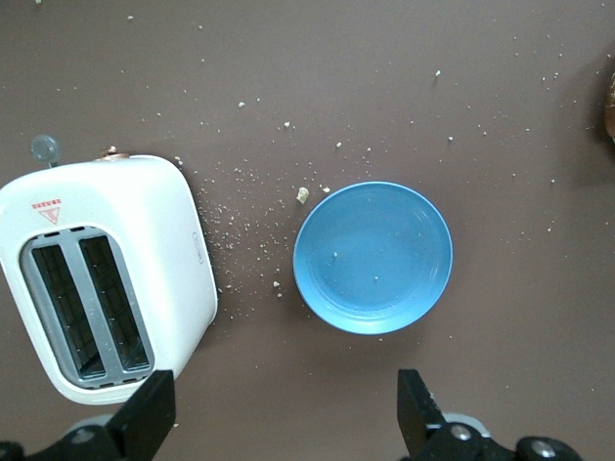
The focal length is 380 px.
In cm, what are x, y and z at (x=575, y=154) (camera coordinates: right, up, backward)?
(33.4, 9.5, -46.6)

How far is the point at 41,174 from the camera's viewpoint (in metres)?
0.308

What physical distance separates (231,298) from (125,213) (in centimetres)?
21.9

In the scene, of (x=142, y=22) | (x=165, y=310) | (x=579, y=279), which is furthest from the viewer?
(x=579, y=279)

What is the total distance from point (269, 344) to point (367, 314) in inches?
5.47

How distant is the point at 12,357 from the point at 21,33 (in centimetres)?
41.1

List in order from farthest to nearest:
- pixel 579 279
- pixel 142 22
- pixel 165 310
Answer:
pixel 579 279 > pixel 142 22 > pixel 165 310

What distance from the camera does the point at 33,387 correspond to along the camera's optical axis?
1.716 feet

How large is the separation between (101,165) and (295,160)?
21.4cm

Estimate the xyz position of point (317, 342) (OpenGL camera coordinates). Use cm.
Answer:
(1.3, -15.3, -51.6)

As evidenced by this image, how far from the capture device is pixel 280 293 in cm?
50.0

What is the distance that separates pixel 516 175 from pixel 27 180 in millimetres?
517

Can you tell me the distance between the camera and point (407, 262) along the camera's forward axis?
486 millimetres

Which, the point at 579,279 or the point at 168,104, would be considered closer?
the point at 168,104

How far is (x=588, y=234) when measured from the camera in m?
0.490

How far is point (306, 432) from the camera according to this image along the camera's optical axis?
0.548 m

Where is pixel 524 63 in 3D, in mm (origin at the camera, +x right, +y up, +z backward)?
(256, 197, -442)

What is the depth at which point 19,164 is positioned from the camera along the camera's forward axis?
45.6 cm

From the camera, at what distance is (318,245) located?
47.7 cm

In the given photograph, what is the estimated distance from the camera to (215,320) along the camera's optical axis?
50.6 cm

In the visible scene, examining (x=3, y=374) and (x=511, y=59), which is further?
(x=3, y=374)

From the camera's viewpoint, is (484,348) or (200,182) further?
(484,348)

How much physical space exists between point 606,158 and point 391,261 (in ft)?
0.977
